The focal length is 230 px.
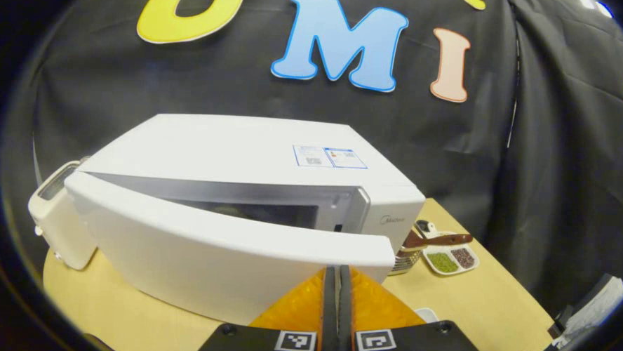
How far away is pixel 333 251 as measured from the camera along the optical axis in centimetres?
14.2

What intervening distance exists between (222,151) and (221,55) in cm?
36.7

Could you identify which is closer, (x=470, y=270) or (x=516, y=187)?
(x=470, y=270)

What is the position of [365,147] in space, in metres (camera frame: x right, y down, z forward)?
(0.089, -0.053, 0.359)

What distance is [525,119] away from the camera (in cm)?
55.7

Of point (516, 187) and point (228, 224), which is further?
point (516, 187)

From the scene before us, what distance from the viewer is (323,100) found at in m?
0.573

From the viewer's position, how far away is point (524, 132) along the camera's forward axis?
57.0 cm

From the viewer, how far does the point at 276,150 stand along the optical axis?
0.972 feet

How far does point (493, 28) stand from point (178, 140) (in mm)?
1156

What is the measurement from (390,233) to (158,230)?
0.245 m

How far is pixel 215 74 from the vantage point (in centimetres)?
47.1

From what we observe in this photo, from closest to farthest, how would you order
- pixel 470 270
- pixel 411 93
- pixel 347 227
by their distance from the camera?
pixel 347 227
pixel 470 270
pixel 411 93

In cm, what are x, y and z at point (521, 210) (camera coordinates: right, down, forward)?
(82.7, 17.5, 58.9)

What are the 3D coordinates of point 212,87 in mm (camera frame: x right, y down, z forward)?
(-257, -246, 488)

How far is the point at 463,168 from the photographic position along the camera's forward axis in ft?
2.340

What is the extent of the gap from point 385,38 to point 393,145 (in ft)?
1.247

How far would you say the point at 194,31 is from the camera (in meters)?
0.380

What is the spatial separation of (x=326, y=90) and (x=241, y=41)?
0.275 m

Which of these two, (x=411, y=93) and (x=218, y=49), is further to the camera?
(x=411, y=93)

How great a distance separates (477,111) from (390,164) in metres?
0.658

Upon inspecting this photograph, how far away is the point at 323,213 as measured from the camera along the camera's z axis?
251mm

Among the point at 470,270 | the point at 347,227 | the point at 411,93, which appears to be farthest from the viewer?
the point at 411,93
